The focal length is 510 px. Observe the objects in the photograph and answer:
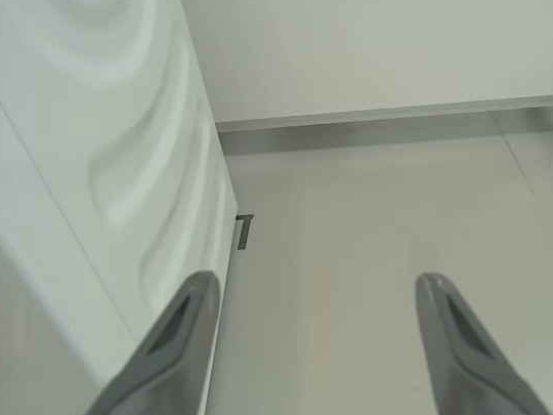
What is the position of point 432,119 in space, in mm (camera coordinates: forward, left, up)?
(935, -282, 160)

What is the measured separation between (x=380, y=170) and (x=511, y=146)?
0.221 m

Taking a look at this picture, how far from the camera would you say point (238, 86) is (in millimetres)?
804

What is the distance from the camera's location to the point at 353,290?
619mm

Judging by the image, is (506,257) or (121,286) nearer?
(121,286)

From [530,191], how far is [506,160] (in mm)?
87

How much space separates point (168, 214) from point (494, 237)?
0.432 metres

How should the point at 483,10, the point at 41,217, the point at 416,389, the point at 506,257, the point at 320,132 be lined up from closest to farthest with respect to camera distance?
the point at 41,217, the point at 416,389, the point at 506,257, the point at 483,10, the point at 320,132

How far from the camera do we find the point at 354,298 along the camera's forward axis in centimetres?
60.7

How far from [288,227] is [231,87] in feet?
0.772

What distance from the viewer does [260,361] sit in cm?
55.0

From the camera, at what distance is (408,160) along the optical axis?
2.767 ft

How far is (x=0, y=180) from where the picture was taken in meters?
0.248

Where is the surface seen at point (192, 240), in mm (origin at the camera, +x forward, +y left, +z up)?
(531, 89, -34)

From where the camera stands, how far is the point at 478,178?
770mm

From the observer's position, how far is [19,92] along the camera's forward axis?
0.275 meters

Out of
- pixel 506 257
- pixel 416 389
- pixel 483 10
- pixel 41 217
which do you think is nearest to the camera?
pixel 41 217

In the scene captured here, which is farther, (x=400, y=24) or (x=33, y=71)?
(x=400, y=24)

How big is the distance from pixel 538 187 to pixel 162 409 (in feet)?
2.530

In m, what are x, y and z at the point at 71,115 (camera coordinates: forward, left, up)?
(0.324, 0.127, 0.056)

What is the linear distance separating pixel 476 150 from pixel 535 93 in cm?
11.7

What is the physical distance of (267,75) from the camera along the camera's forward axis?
792 mm

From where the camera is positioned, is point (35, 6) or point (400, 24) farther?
point (400, 24)
